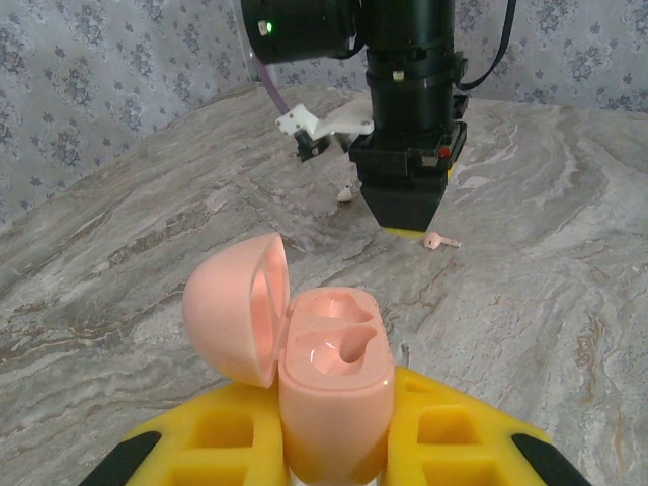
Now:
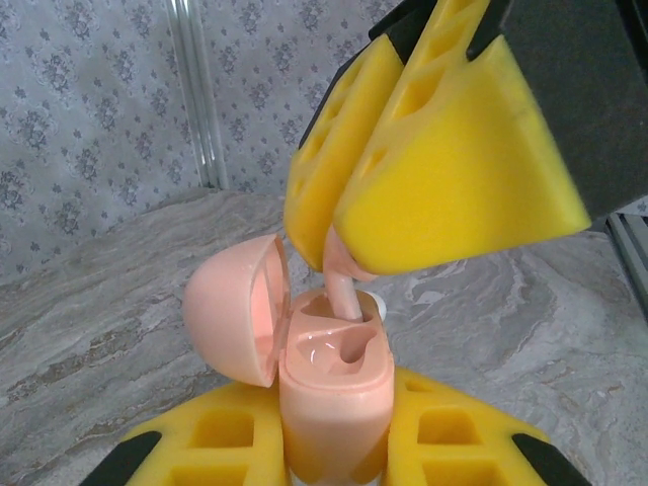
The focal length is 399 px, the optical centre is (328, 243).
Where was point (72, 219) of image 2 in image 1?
[134, 115]
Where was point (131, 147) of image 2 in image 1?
[179, 40]
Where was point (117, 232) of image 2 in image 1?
[176, 127]
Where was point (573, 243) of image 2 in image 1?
[640, 127]
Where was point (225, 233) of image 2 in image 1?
[276, 125]
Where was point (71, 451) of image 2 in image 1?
[163, 301]
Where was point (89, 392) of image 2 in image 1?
[170, 260]
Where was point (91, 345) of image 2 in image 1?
[167, 224]
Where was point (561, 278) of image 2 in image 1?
[617, 164]
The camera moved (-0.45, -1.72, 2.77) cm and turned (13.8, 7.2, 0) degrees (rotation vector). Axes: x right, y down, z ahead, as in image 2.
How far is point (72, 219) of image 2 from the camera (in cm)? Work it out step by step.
In image 1: (134, 115)
Lens distortion: small
Without the rotation = (134, 115) rotated by (-13.8, -7.2, 0) degrees = (79, 210)
Shift in y = 210 - 219 = -9 px, too small to triangulate
Estimated depth: about 59.1 cm
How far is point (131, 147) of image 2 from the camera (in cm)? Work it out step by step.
In image 1: (179, 40)
Lens distortion: small
Without the rotation = (179, 40) rotated by (-13.8, -7.2, 0) degrees = (135, 142)
Shift in y = 142 - 147 = -5 px, too small to triangulate
Estimated depth: about 67.2 cm
